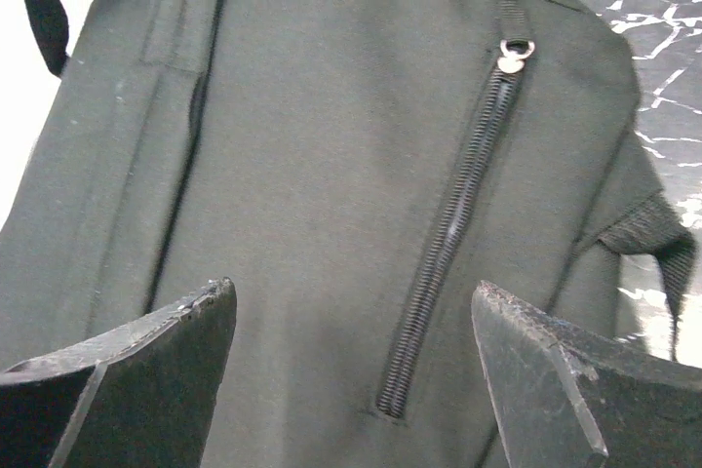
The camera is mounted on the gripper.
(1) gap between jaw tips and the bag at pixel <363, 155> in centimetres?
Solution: Around 6.4cm
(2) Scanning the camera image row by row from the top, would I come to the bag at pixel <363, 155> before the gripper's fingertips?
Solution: Yes
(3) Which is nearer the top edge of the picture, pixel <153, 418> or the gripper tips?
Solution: The gripper tips
